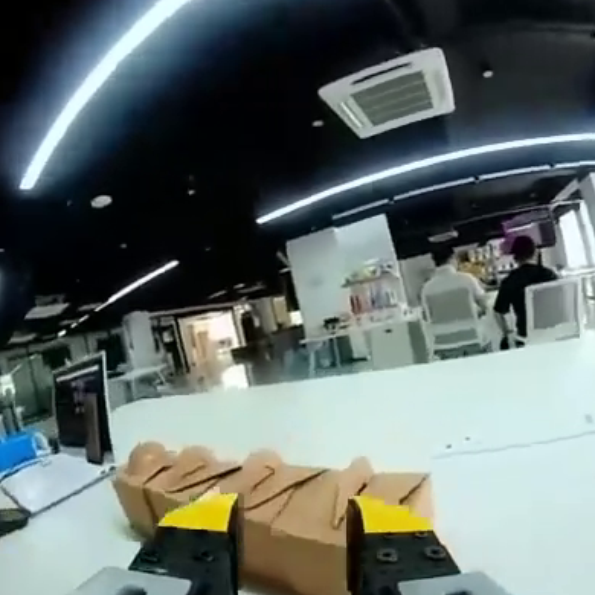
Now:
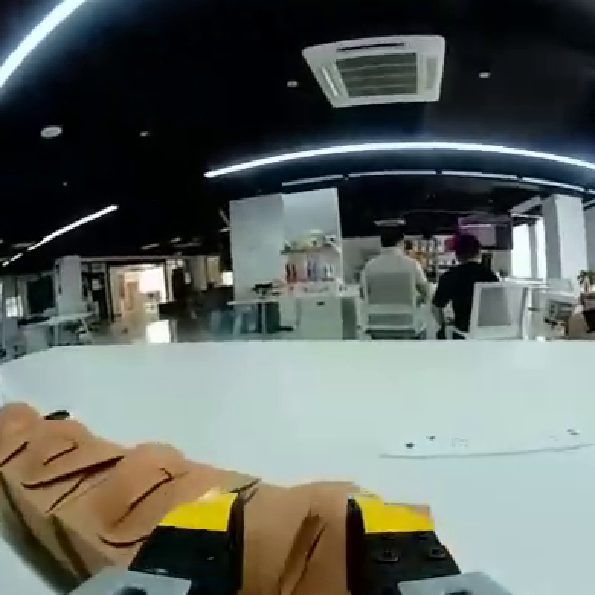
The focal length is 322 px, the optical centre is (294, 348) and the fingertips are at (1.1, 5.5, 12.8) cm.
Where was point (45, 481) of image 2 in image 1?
[183, 487]
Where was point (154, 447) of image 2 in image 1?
[264, 453]
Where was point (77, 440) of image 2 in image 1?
[205, 459]
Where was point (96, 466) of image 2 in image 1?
[223, 473]
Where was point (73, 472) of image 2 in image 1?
[206, 479]
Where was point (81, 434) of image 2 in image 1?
[208, 455]
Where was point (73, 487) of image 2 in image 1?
[209, 486]
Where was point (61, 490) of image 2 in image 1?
[196, 492]
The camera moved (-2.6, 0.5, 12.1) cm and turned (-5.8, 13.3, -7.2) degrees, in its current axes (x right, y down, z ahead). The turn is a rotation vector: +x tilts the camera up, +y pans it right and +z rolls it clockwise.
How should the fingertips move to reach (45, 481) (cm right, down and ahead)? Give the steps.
In image 1: (183, 487)
Lens distortion: too large to triangulate
Depth ≈ 15.3 cm
Right of the camera ≈ -16.7 cm
Down from the camera ≈ 8.9 cm
From the fingertips = (right, down, depth) − fingertips = (-16.7, 8.9, 15.3) − (1.1, 5.5, 12.8) = (-17.8, 3.4, 2.5) cm
Is that point where the fingertips would close? no
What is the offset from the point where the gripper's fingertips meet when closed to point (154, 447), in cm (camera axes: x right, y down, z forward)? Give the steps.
In image 1: (264, 453)
Lens distortion: too large to triangulate
Depth ≈ 16.6 cm
Right of the camera ≈ -8.0 cm
Down from the camera ≈ 5.7 cm
From the fingertips = (right, down, depth) − fingertips = (-8.0, 5.7, 16.6) − (1.1, 5.5, 12.8) = (-9.1, 0.2, 3.8) cm
Is that point where the fingertips would close? no
